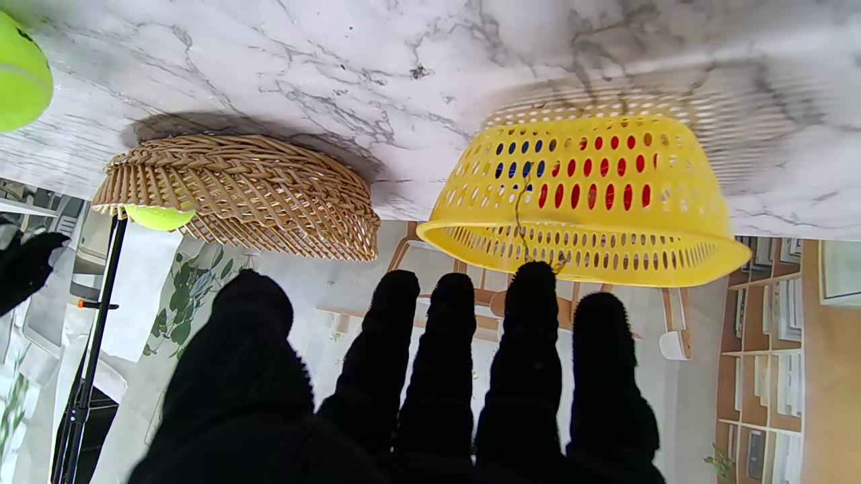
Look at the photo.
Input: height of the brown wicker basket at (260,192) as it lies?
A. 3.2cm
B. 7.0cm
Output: B
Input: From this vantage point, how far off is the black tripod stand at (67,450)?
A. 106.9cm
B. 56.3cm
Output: A
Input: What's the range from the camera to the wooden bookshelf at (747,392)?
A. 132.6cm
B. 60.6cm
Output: B
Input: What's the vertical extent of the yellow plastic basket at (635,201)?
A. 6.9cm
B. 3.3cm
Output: A
